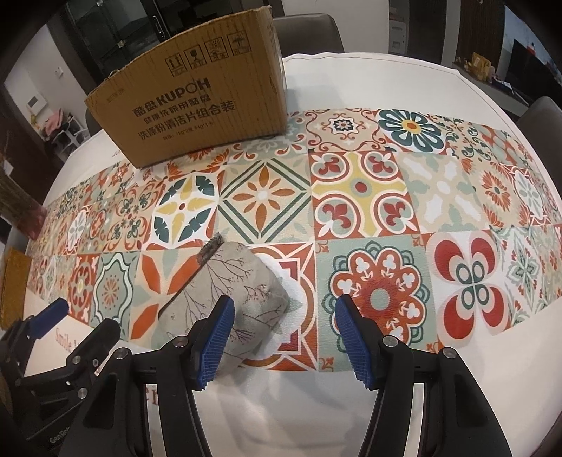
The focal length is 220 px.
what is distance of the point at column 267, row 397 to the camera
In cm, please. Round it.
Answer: 13 centimetres.
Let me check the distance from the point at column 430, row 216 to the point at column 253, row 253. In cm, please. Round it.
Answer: 16 centimetres.
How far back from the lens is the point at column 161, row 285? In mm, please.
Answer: 176 millimetres.
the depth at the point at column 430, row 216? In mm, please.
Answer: 159 millimetres.
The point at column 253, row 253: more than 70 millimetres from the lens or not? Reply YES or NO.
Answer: YES.
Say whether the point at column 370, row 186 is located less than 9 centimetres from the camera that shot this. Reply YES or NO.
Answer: NO.
